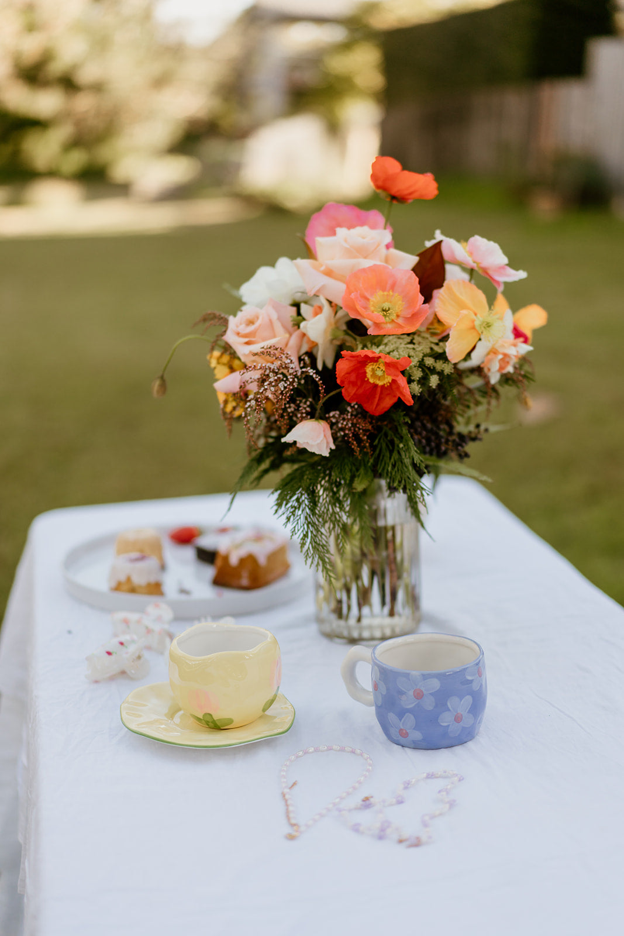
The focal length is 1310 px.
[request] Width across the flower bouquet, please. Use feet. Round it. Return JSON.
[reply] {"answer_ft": 1}
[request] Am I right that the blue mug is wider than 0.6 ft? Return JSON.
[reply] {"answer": false}
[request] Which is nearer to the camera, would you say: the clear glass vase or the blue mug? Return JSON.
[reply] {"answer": "blue mug"}
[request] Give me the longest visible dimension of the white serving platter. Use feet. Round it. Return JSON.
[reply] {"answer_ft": 1}
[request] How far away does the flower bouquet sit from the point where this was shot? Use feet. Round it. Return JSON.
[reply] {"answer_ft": 4}
